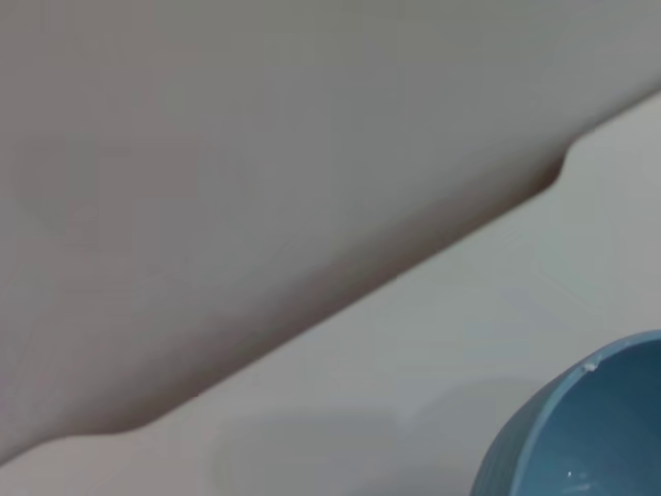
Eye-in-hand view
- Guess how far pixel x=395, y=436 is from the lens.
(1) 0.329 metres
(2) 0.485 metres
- (1)
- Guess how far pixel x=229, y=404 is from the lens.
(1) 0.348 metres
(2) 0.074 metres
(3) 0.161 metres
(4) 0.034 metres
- (1)
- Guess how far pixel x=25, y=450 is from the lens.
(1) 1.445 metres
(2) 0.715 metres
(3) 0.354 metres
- (3)
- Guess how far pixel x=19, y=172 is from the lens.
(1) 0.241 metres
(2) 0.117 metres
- (1)
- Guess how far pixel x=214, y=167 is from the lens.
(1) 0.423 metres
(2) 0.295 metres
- (2)
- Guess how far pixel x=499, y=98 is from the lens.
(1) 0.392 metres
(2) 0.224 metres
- (1)
